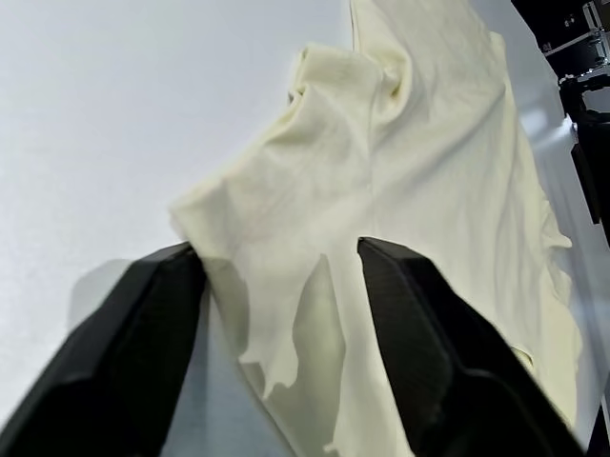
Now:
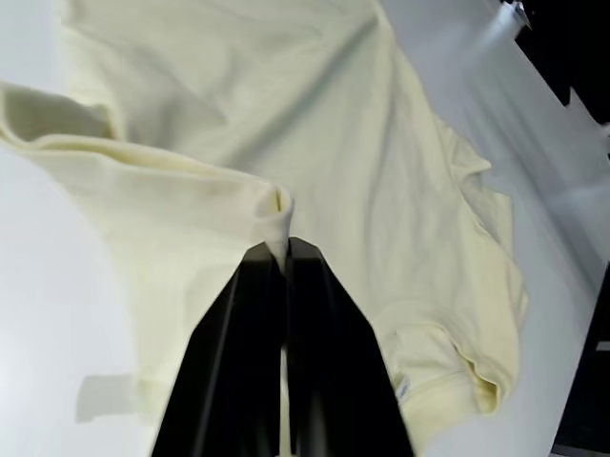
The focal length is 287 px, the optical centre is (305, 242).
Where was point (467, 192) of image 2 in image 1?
[546, 260]
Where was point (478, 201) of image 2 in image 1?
[551, 272]
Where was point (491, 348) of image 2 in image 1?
hidden
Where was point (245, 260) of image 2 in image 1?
on the gripper
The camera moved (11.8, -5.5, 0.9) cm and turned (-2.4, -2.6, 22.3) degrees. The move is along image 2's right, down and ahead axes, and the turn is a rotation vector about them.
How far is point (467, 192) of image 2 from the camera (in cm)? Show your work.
Match in image 1: (546, 260)
Lens distortion: small
Corrected for the turn = (546, 260) rotated by (2.4, 2.6, -22.3) degrees = (556, 149)
Shift in x = 556 - 467 = 89 px
Pixels from centre = 556 - 305 = 251 px
Depth = (focal length · move right - pixels from centre · move ahead) / shift = (287 · 11.8 - 251 · 0.9) / 89 = (3386.6 - 225.9) / 89 = 3160.7 / 89 = 35.5 cm
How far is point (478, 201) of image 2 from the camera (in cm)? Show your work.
Match in image 1: (551, 272)
Lens distortion: small
Corrected for the turn = (551, 272) rotated by (2.4, 2.6, -22.3) degrees = (565, 159)
Shift in x = 565 - 478 = 87 px
Pixels from centre = 565 - 305 = 260 px
Depth = (focal length · move right - pixels from centre · move ahead) / shift = (287 · 11.8 - 260 · 0.9) / 87 = (3386.6 - 234) / 87 = 3152.6 / 87 = 36.2 cm
